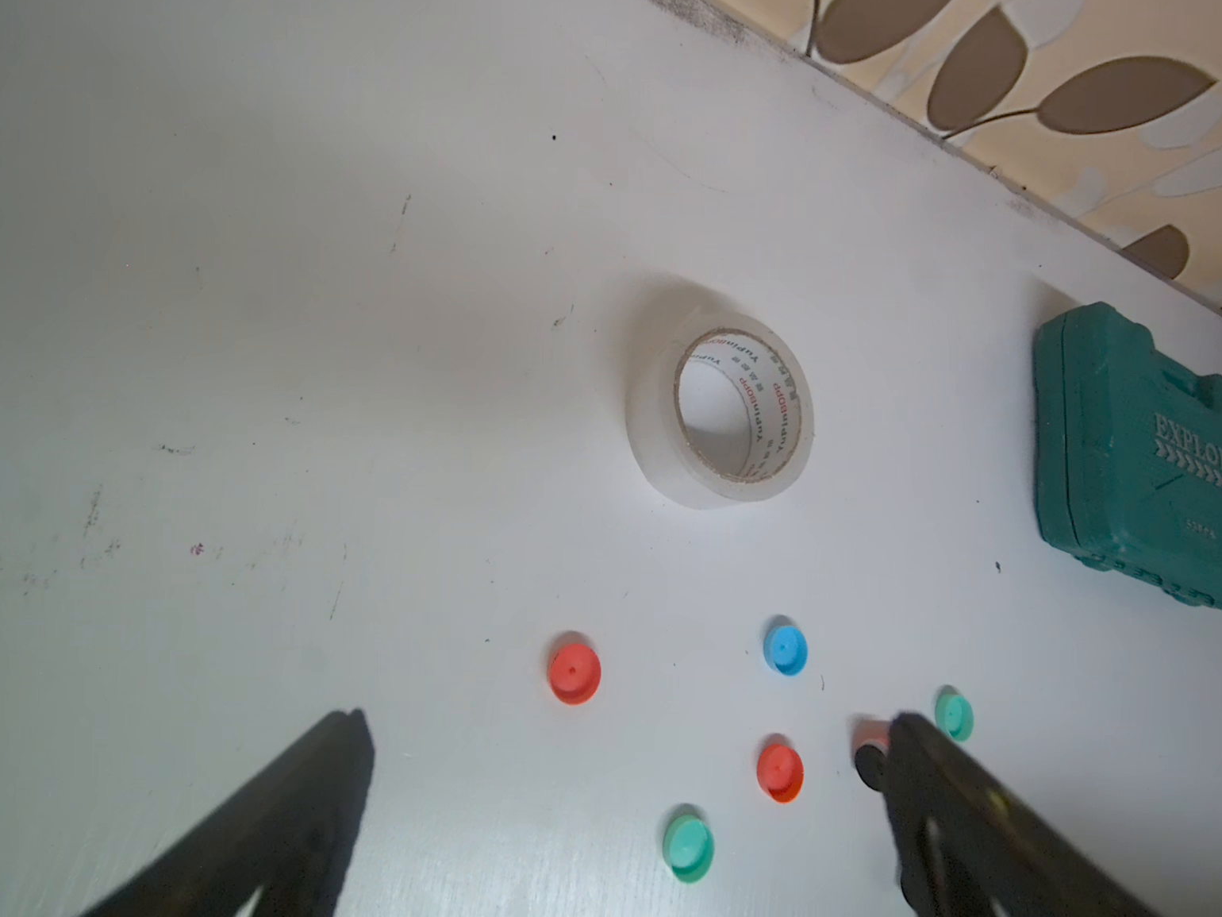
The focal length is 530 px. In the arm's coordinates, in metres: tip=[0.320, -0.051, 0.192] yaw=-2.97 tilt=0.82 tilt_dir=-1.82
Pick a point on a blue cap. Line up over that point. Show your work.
Blue cap: at (784, 648)
Where the gripper would land: (474, 648)
Offset right in the picture ≈ 0.178 m
Offset up in the picture ≈ -0.005 m
Picture right, in the arm's axes = (cos(yaw), sin(yaw)) = (cos(-2.97), sin(-2.97)) = (-0.985, -0.171)
Picture up, in the arm's axes = (-sin(yaw), cos(yaw)) = (0.171, -0.985)
Move = offset right × picture right + offset up × picture up = 0.178 × (-0.985, -0.171) + (-0.005) × (0.171, -0.985) = (-0.176, -0.026) m
Goal = tip + move = (0.320, -0.051) + (-0.176, -0.026) = (0.144, -0.077) m
Distance to move = √((-0.176)² + (-0.026)²) = 0.178 m
Lined up before moving (within 0.02 m)? 0.178 ≥ 0.02, so no
